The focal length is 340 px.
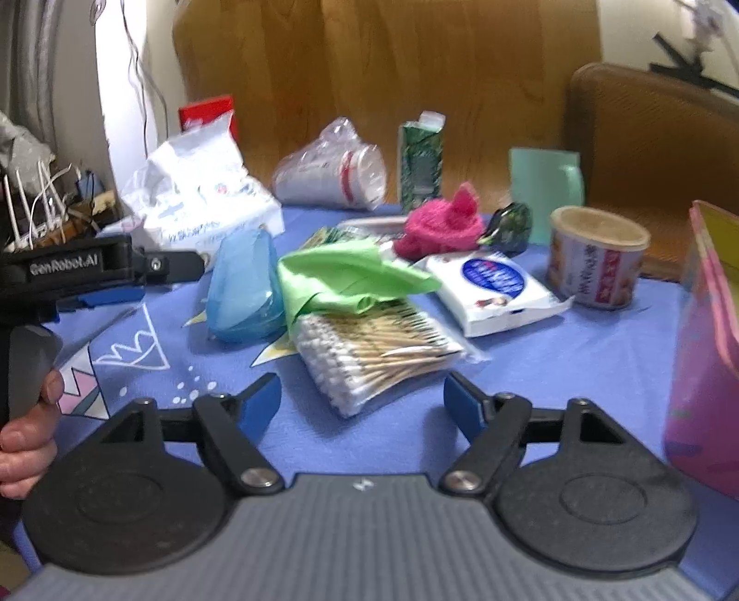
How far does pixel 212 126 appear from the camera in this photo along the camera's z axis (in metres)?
0.296

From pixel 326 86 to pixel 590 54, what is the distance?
0.398 m

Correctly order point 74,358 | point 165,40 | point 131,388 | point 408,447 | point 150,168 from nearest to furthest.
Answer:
point 408,447
point 131,388
point 74,358
point 150,168
point 165,40

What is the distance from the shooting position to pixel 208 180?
31.5cm

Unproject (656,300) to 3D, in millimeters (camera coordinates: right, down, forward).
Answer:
(239, 2, 202)

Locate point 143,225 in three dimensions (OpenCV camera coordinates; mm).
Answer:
(-195, -65, 262)

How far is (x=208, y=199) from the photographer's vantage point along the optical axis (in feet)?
1.007

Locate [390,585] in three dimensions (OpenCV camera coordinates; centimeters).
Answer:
(0.4, 3.8, 3.4)

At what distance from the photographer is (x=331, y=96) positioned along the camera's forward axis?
47.6 centimetres

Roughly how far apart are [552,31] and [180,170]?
0.479 m

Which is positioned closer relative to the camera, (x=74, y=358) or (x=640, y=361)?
(x=640, y=361)

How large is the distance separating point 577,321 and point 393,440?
0.482 ft

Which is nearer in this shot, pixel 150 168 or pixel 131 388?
pixel 131 388

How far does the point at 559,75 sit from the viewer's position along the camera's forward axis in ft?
1.067

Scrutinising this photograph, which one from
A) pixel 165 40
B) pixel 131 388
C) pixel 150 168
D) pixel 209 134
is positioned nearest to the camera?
pixel 131 388

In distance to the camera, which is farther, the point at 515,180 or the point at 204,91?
the point at 204,91

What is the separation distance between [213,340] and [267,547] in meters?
0.191

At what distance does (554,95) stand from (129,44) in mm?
864

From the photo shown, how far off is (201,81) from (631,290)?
74.6cm

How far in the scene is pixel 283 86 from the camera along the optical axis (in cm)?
49.3

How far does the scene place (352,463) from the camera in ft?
0.438

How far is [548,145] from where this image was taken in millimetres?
384

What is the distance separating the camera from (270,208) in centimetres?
34.9
